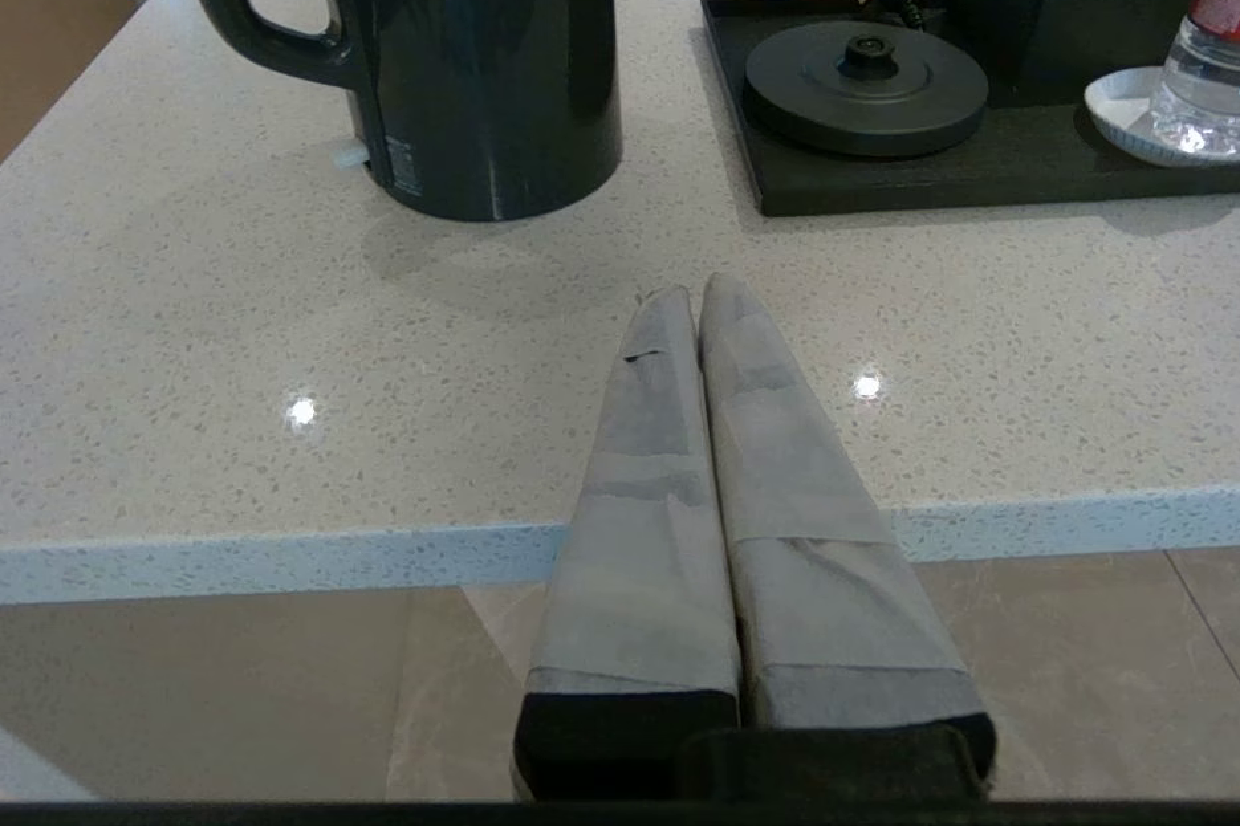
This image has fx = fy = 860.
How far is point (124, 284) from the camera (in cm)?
41.4
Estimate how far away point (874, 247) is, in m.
0.423
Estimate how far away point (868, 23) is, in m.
0.540
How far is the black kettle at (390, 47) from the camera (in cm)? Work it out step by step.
Physical size ≈ 16.8 cm
Edges: (232, 47), (614, 47)
Size in pixels = 614 - 232 = 382 px
Distance = focal length * physical size / size in pixels = 860 * 16.8 / 382 = 37.8 cm
